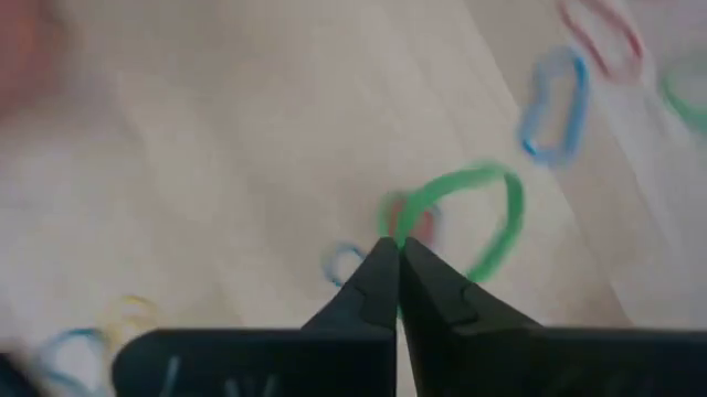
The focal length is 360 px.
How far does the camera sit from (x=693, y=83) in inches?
9.50

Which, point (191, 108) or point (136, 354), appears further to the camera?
point (191, 108)

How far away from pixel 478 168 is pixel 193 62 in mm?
203

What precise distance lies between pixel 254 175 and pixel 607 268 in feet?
0.83

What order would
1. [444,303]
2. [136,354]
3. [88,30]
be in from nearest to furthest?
[136,354] < [444,303] < [88,30]

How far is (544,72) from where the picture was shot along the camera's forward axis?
239mm

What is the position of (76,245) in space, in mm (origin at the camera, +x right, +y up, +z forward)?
(-187, -33, 242)

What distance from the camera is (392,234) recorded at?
0.24 metres

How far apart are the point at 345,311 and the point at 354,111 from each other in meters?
0.19

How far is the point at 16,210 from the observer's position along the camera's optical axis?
24.0 cm

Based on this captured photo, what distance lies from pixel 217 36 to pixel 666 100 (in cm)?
30.6

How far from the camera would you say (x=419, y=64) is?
23.8 cm

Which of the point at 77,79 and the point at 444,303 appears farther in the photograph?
the point at 77,79

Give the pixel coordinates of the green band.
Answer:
(485,221)

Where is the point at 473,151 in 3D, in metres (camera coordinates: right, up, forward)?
(0.083, 0.031, 0.242)

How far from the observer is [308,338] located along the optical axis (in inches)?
1.35

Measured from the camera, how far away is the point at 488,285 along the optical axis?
249 millimetres

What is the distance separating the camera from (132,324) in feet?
0.81
